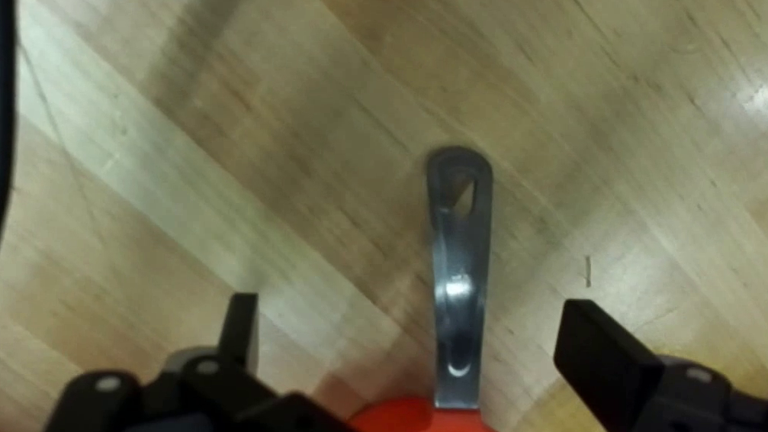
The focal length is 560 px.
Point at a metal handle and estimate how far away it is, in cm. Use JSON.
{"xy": [459, 167], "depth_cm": 16.7}
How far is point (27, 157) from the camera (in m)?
0.158
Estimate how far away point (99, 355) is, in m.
0.177
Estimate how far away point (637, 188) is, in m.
0.179
